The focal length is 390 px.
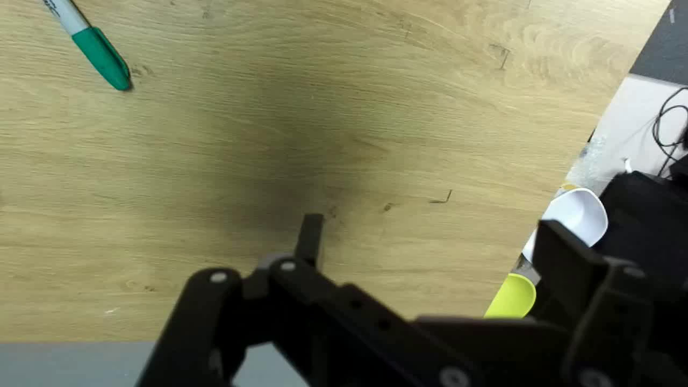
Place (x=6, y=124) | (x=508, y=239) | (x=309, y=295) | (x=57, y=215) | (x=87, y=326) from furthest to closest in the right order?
(x=508, y=239)
(x=87, y=326)
(x=57, y=215)
(x=6, y=124)
(x=309, y=295)

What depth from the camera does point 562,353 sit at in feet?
0.279

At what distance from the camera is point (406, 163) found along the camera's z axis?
18.50 inches

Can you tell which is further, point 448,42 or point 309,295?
point 448,42

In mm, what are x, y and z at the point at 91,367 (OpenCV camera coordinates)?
(-329, 222, 509)

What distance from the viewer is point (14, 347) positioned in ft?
1.511

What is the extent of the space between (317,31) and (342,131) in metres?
0.105

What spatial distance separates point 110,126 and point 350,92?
23.2cm

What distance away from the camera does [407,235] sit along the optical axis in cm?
52.8

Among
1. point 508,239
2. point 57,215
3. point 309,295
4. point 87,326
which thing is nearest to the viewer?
point 309,295

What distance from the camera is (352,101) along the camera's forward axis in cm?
41.4

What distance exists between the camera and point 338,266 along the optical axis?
52.8cm

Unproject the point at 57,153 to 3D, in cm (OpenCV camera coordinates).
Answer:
(-27.1, -3.9, 37.0)

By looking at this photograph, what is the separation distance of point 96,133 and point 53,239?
134 mm

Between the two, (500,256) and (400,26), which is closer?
(400,26)

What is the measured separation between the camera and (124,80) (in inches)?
13.69

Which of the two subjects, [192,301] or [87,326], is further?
[87,326]

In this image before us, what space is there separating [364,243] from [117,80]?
1.071 ft

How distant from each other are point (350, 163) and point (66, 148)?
280mm

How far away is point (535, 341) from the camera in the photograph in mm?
90

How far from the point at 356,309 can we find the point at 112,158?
1.245 ft

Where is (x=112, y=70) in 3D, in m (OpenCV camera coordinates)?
(-0.201, -0.107, 0.338)

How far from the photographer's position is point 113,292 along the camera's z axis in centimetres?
46.3
